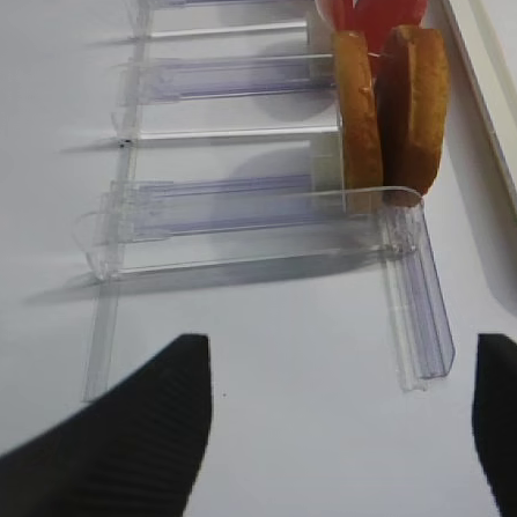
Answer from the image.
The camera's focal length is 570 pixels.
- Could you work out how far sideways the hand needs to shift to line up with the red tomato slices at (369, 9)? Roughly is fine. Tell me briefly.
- Roughly 2 cm to the right.
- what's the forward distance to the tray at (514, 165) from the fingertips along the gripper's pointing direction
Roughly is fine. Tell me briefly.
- The tray at (514, 165): 25 cm.
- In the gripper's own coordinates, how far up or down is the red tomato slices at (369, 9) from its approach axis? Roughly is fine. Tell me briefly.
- The red tomato slices at (369, 9) are 8 cm up.
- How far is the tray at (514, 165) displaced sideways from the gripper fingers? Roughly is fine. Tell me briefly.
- For the tray at (514, 165): 11 cm to the right.
